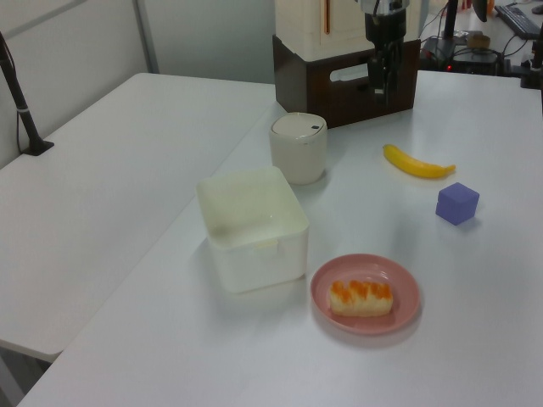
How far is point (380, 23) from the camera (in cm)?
94.8
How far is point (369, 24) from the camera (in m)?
0.95
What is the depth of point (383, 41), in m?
0.96
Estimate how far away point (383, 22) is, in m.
0.94
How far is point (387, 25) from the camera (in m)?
0.94
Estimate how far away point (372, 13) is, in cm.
94.1
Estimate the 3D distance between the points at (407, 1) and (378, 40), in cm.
8.1
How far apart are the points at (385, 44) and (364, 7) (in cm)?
8.0
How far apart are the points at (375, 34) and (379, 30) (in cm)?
1.2
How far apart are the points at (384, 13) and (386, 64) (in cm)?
9.9
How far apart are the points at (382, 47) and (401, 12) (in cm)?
7.0
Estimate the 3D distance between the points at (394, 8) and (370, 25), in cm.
5.5
